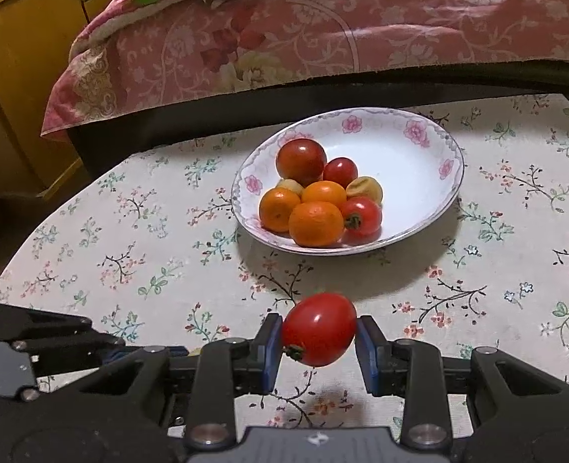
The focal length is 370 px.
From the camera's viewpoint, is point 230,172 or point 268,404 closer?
point 268,404

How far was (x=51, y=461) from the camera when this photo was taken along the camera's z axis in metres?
0.042

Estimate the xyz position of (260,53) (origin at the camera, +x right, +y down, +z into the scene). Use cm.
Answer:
(-2.8, -18.8, 35.9)

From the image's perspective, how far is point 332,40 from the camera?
1.064ft

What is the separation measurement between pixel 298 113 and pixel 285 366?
27.5 centimetres

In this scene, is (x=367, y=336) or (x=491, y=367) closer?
(x=491, y=367)

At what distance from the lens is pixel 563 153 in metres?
0.263

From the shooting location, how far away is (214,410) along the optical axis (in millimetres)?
64

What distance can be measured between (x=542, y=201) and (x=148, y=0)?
0.454 m

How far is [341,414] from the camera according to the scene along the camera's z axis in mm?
182

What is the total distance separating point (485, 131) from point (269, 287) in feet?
0.828

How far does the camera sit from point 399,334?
0.676ft

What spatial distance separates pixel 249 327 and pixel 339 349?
119mm

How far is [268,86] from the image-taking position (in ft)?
1.263

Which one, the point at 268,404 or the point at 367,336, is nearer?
the point at 367,336

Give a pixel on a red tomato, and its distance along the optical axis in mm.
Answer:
(319,330), 131 mm

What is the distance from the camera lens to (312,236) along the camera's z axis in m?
0.234

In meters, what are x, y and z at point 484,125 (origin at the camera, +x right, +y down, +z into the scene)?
(0.194, -0.106, 0.313)
